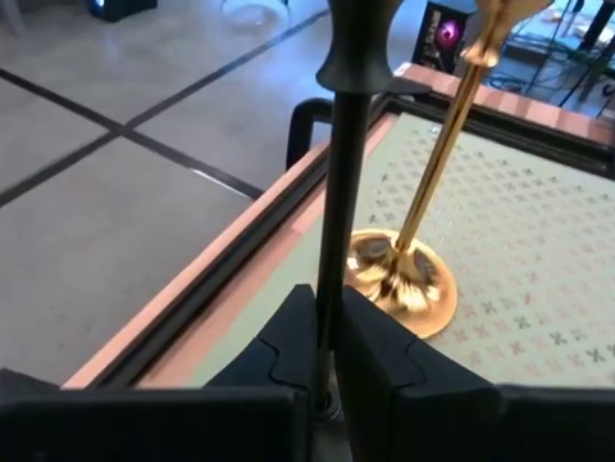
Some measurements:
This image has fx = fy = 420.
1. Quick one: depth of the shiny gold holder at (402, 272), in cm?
~21.6 cm
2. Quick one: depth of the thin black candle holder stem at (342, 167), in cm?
~7.6 cm
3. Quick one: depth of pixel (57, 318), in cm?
~140.1 cm
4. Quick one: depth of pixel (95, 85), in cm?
~257.8 cm
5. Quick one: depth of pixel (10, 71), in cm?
~263.4 cm
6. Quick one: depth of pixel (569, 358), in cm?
~37.2 cm
